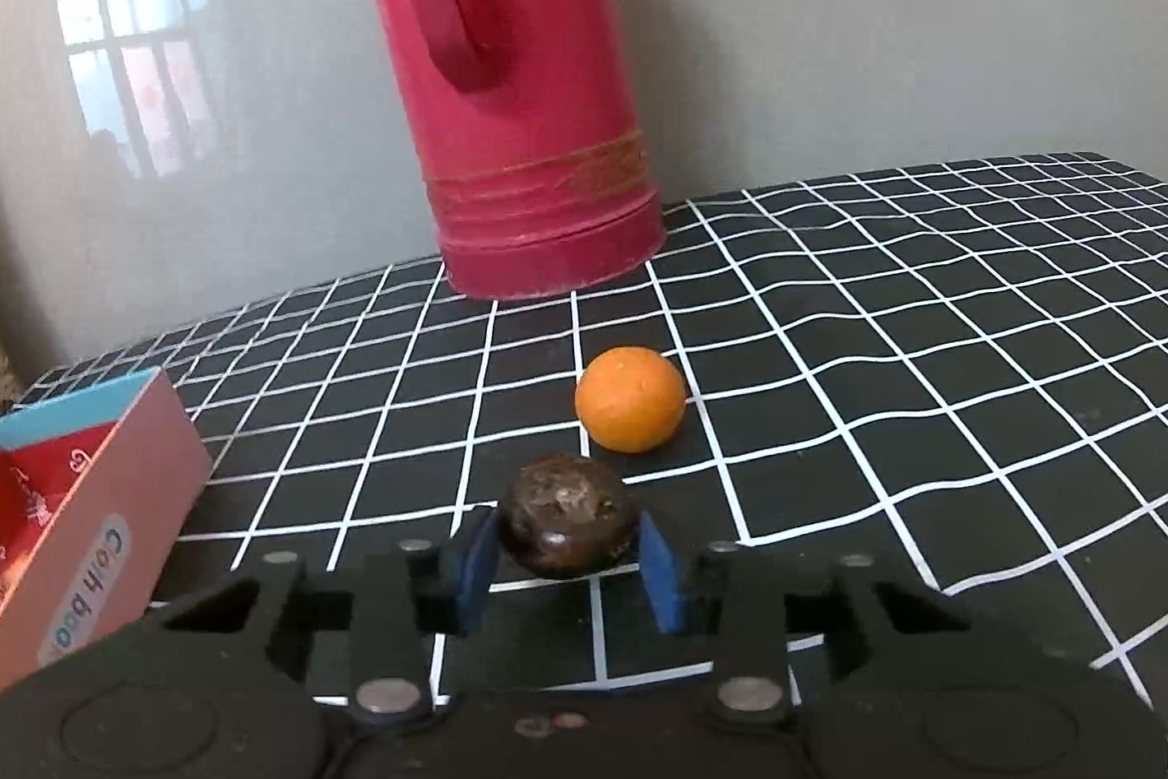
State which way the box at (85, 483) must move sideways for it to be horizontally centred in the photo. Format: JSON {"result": "right"}
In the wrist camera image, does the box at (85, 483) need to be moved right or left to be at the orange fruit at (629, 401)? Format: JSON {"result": "right"}
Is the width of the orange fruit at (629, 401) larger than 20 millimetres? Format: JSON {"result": true}
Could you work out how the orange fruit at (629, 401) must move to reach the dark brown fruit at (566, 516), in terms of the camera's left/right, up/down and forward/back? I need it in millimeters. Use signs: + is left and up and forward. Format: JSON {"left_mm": 20, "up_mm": -24, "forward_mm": -58}
